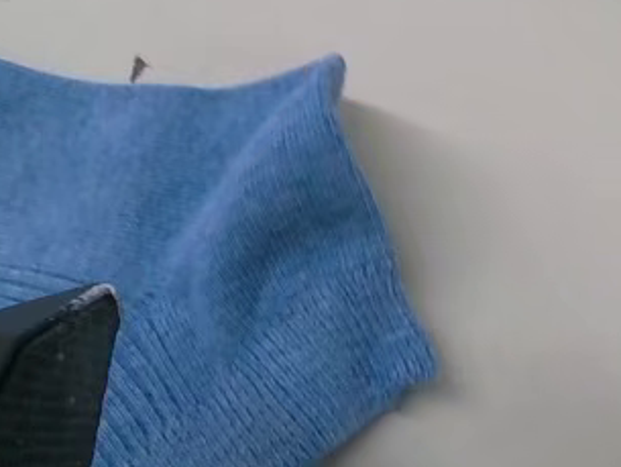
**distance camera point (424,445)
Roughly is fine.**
12 cm

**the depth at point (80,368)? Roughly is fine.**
9 cm

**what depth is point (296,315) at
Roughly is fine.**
13 cm

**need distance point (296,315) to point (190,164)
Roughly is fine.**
4 cm

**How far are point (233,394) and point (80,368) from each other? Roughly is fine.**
4 cm

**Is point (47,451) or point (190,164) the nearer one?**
point (47,451)

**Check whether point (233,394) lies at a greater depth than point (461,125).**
no

